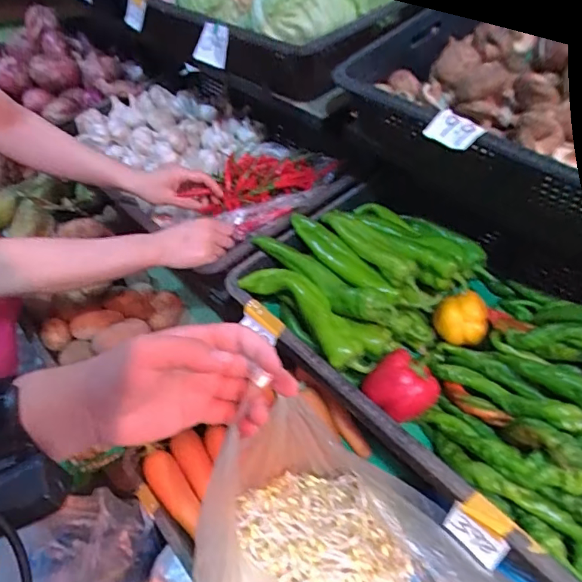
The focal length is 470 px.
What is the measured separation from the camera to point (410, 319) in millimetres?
628

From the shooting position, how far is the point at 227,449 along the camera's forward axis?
39.2 centimetres

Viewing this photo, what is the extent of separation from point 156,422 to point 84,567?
915mm

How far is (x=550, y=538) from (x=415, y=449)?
147 mm

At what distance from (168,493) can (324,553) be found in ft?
0.878

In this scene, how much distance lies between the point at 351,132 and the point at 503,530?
553mm

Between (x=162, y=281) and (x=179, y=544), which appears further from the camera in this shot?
(x=162, y=281)

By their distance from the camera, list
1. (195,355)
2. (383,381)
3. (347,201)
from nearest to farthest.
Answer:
1. (195,355)
2. (383,381)
3. (347,201)

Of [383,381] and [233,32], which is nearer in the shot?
[383,381]

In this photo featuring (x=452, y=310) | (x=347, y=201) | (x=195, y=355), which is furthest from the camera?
(x=347, y=201)

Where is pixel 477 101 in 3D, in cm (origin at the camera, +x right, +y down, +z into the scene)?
(22.1, -22.5, 55.3)

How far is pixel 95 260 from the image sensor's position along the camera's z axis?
0.588m

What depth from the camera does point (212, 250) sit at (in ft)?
2.295

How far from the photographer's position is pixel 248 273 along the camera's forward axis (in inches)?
26.50

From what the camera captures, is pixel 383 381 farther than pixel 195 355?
Yes

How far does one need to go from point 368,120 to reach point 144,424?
523 millimetres

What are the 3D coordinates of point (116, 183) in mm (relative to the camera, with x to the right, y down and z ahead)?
(-267, -164, 711)

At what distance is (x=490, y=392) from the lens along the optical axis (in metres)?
0.534

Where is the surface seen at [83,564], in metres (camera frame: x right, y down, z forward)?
(-0.455, 0.601, 1.021)

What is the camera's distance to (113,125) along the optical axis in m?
0.952

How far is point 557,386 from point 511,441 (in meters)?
0.073

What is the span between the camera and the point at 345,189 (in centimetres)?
76.8

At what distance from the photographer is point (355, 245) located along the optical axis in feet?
2.103
